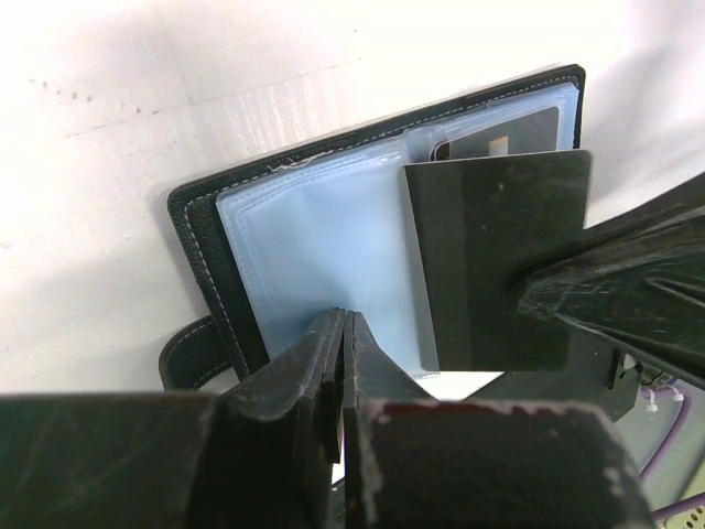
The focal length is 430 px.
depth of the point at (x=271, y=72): 11.5 centimeters
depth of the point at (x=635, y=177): 22.0 centimeters
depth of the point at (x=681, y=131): 22.4 centimeters
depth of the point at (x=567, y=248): 13.3 centimeters
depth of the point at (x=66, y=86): 9.5 centimeters
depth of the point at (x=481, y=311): 15.2 centimeters
